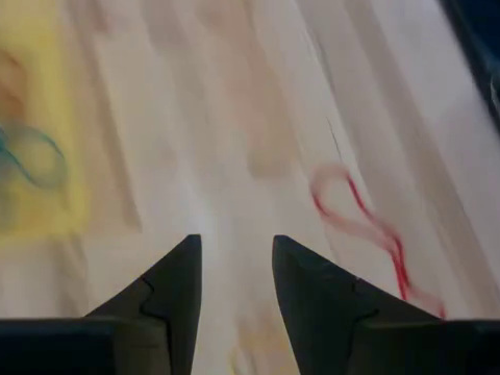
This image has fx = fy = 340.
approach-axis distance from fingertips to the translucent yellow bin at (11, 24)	0.19 m
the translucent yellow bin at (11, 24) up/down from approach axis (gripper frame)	up: 0.09 m
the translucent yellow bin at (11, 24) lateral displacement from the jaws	left: 0.16 m
